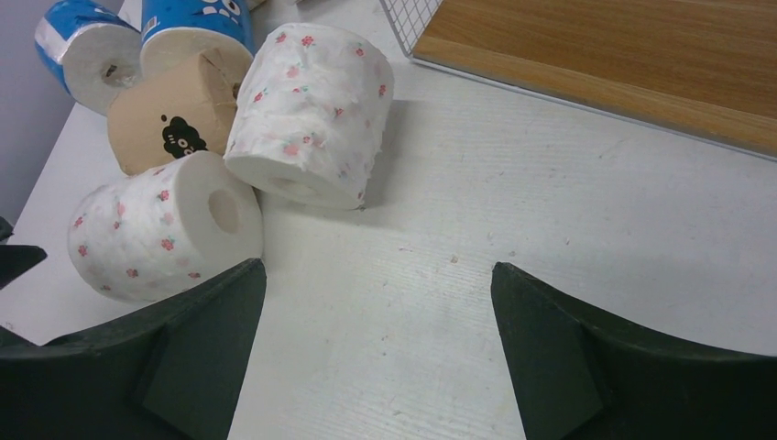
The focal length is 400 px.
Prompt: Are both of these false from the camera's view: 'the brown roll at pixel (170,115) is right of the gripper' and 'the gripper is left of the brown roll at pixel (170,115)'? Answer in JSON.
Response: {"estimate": "yes"}

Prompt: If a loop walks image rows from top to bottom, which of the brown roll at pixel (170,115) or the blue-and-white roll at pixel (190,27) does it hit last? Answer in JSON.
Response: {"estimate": "the brown roll"}

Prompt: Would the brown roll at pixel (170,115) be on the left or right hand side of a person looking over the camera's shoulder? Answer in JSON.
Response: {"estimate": "left"}

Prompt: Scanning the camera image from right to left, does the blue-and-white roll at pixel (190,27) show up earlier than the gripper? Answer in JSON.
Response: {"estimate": "no"}

